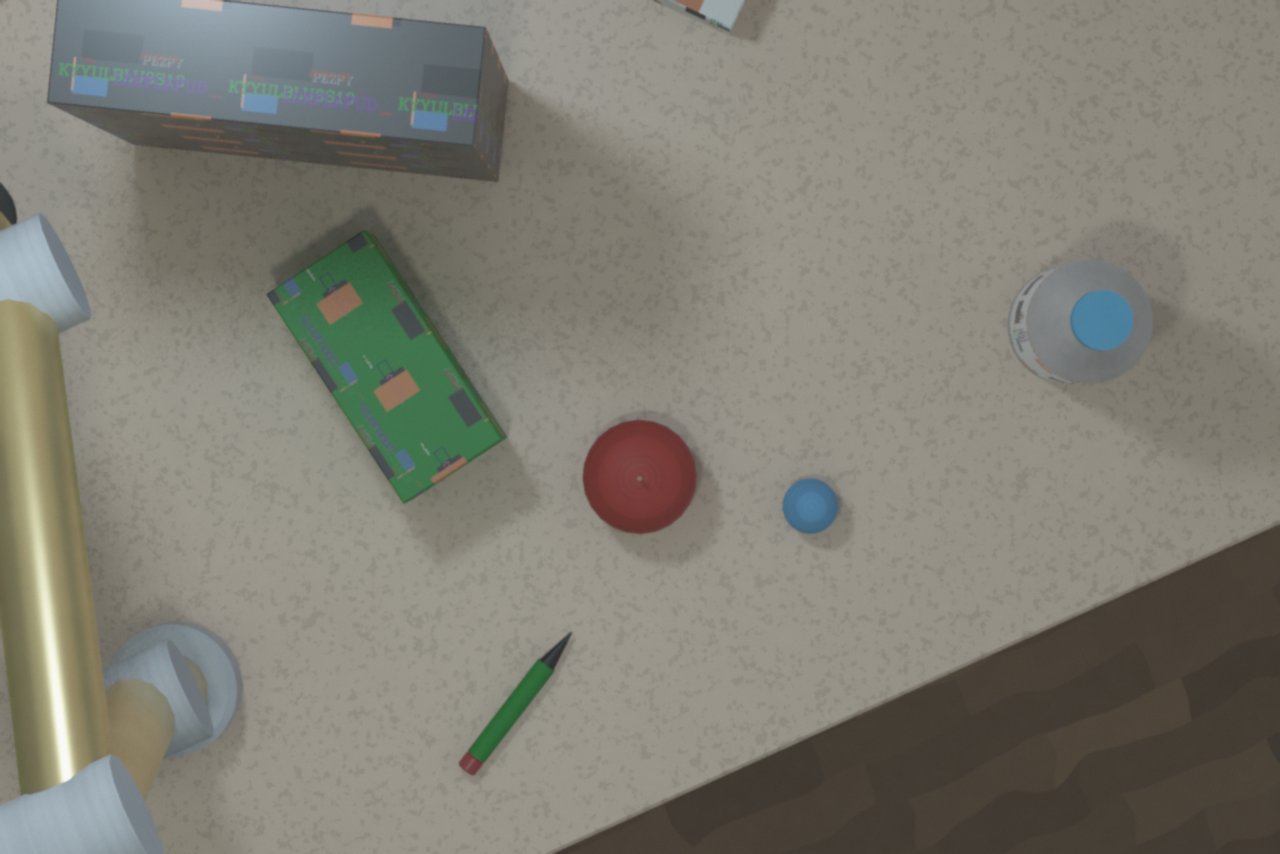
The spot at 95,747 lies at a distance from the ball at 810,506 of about 52 cm.
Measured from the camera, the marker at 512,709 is 193 cm away.
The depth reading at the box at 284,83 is 166 cm.
